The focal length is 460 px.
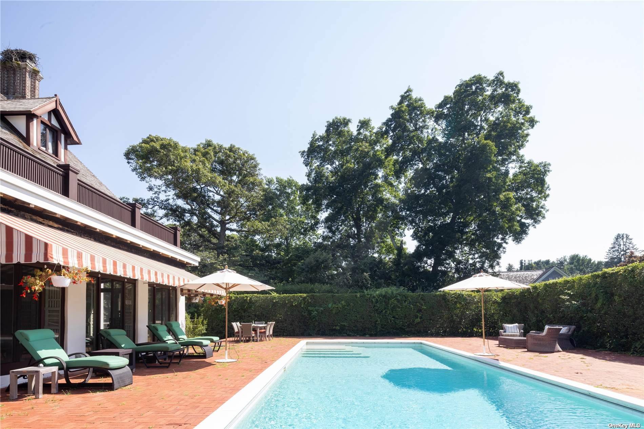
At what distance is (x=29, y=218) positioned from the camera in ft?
33.5

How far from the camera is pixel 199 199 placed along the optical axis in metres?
38.8

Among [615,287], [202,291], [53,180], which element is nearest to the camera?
[53,180]

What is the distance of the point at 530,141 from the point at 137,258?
30.5m

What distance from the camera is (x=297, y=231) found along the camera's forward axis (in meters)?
44.1

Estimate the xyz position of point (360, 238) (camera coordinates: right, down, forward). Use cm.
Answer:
(315, 194, 3731)

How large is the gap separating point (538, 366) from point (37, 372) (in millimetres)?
11905

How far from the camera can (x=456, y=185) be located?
106ft

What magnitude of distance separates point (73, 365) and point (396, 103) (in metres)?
32.9

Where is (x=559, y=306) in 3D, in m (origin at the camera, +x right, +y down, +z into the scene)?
(9.82, 3.80, 19.03)

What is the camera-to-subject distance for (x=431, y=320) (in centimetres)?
2605

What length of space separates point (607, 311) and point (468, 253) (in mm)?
19116

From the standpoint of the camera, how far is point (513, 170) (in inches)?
1393

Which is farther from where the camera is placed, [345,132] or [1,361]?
[345,132]

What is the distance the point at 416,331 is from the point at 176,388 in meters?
19.1

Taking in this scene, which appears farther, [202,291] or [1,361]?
[202,291]

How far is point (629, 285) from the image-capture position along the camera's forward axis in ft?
47.6

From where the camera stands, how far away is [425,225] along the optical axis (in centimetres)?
3494

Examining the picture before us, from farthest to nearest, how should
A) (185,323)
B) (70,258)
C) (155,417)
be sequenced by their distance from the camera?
1. (185,323)
2. (70,258)
3. (155,417)

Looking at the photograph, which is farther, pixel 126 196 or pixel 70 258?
pixel 126 196

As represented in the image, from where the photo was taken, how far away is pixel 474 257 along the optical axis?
34.7 metres

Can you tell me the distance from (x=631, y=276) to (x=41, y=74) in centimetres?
2442

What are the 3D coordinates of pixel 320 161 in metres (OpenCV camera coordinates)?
(-0.16, -4.47, 38.47)
